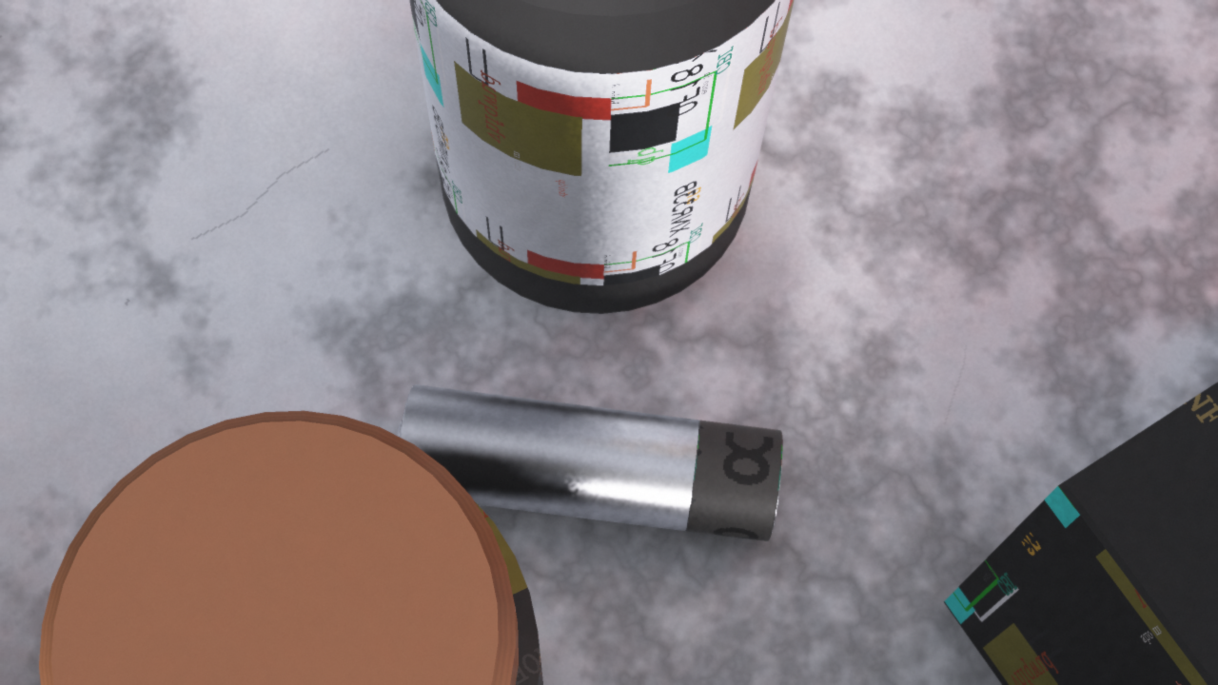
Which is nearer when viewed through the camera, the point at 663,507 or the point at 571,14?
the point at 571,14

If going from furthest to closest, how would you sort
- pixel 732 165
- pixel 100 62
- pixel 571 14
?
pixel 100 62 > pixel 732 165 > pixel 571 14

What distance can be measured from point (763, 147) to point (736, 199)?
36 mm

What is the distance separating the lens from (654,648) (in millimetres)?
313

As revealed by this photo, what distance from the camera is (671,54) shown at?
246 mm

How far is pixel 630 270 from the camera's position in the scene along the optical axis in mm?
318

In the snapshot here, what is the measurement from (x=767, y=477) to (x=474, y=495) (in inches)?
2.12

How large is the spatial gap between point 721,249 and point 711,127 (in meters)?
0.065

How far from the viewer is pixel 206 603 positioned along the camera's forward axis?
196 millimetres

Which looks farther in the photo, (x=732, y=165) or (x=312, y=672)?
(x=732, y=165)

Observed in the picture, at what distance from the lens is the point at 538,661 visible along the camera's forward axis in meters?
0.214

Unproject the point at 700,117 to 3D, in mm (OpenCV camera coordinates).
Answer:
(15, -36, 269)

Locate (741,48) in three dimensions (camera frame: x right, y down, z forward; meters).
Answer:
(0.020, -0.045, 0.256)

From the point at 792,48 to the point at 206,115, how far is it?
12.5cm

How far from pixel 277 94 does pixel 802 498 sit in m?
0.138

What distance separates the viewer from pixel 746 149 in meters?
0.300

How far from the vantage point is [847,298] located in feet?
1.113

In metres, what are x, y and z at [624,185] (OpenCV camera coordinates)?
(0.003, -0.027, 0.283)

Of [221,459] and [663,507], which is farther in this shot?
[663,507]

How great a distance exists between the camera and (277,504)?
0.658 ft

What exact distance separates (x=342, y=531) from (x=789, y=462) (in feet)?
0.471

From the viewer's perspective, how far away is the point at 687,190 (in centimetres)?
29.3

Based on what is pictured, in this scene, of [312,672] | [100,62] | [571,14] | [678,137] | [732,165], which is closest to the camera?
[312,672]
